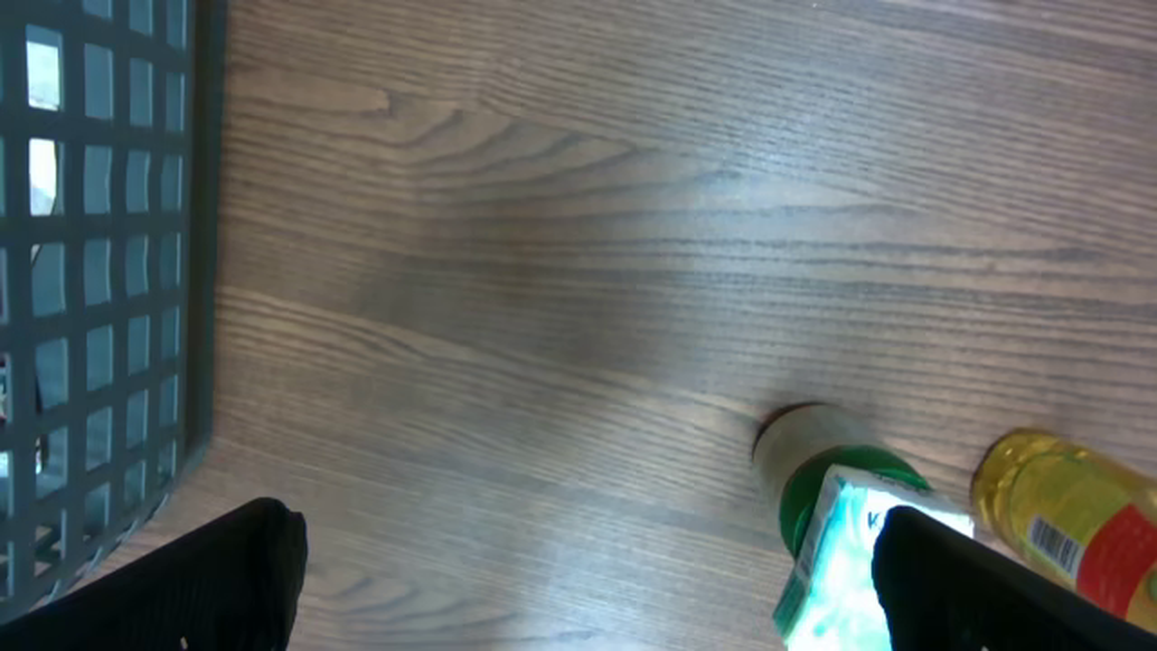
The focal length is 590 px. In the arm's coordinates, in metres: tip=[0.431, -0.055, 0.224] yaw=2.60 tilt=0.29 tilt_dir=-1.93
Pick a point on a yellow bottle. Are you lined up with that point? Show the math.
Yellow bottle: at (1067, 505)
Spot straight below the gripper: (601, 316)
Error right in the picture ≈ 0.215 m
Error up in the picture ≈ -0.074 m
Picture right, in the arm's axes = (cos(yaw), sin(yaw)) = (cos(2.60), sin(2.60)) = (-0.857, 0.516)
Picture up, in the arm's axes = (-sin(yaw), cos(yaw)) = (-0.516, -0.857)
Move = error right × picture right + error up × picture up = 0.215 × (-0.857, 0.516) + (-0.074) × (-0.516, -0.857) = (-0.146, 0.174) m
Goal = tip + move = (0.431, -0.055) + (-0.146, 0.174) = (0.285, 0.119) m
Distance to move = √((-0.146)² + 0.174²) = 0.227 m
Lined up (within 0.02 m)? 0.227 ≥ 0.02, so no
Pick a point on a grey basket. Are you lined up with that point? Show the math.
Grey basket: at (111, 62)
Spot straight below the gripper: (601, 316)
Error right in the picture ≈ -0.190 m
Error up in the picture ≈ 0.110 m
Picture right, in the arm's axes = (cos(yaw), sin(yaw)) = (cos(2.60), sin(2.60)) = (-0.857, 0.516)
Picture up, in the arm's axes = (-sin(yaw), cos(yaw)) = (-0.516, -0.857)
Move = error right × picture right + error up × picture up = -0.190 × (-0.857, 0.516) + 0.110 × (-0.516, -0.857) = (0.106, -0.192) m
Goal = tip + move = (0.431, -0.055) + (0.106, -0.192) = (0.537, -0.247) m
Distance to move = √(0.106² + (-0.192)²) = 0.219 m
Lined up (within 0.02 m)? 0.219 ≥ 0.02, so no
